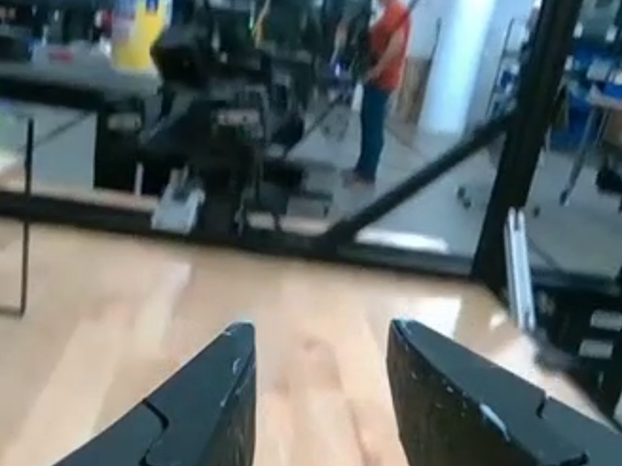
In this image, the depth of the spot at pixel (560, 243) is roughly 468.9 cm.
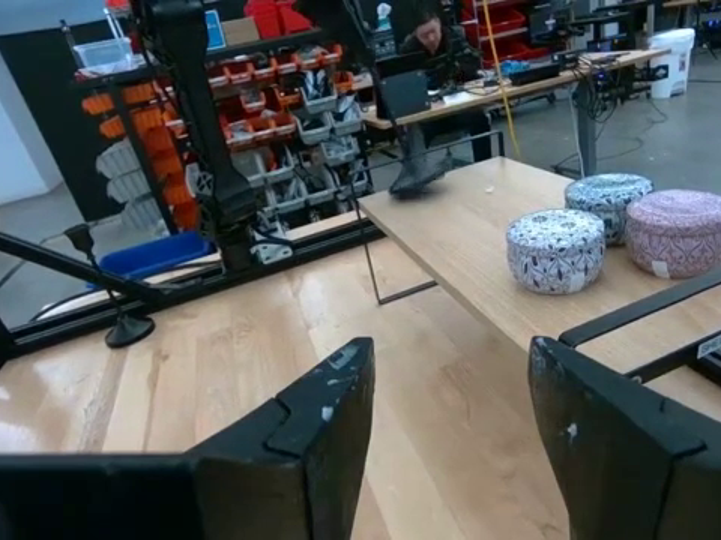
In this image, the depth of the spot at pixel (325, 480) is roughly 6.8 cm.
